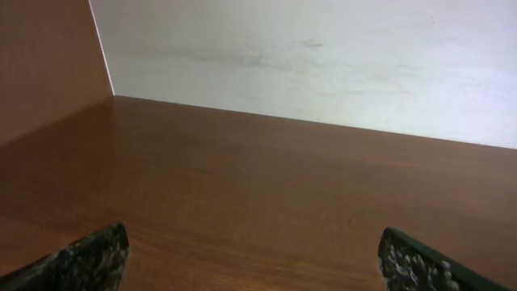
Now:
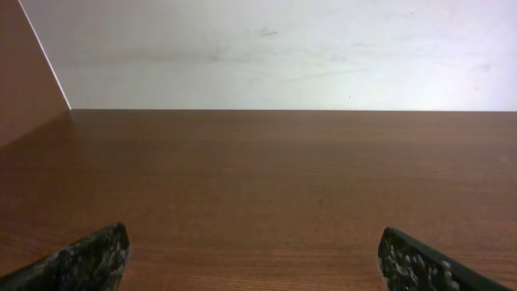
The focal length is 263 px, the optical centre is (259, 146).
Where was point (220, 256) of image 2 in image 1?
[242, 259]
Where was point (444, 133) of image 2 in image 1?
[486, 169]
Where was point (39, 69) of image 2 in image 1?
[93, 55]
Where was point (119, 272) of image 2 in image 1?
on the gripper
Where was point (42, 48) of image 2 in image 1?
[99, 36]
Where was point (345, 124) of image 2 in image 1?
[379, 145]
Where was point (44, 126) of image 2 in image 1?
[89, 108]
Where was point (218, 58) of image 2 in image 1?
[260, 64]
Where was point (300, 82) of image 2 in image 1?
[337, 96]
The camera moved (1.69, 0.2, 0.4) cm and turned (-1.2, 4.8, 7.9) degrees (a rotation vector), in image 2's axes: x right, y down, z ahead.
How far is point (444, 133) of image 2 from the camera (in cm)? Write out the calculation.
In image 1: (486, 169)
Lens distortion: small
With the camera's turn undone = (486, 169) rotated by (1.2, -4.8, -7.9) degrees = (451, 134)
Disparity in x = 451 − 444 = 7 px, too small to triangulate
Estimated depth ≈ 50.6 cm
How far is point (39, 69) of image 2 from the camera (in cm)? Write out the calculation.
In image 1: (93, 55)
Lens distortion: small
With the camera's turn undone = (93, 55) rotated by (1.2, -4.8, -7.9) degrees = (47, 70)
Disparity in x = 47 − 39 = 8 px, too small to triangulate
Estimated depth ≈ 59.3 cm
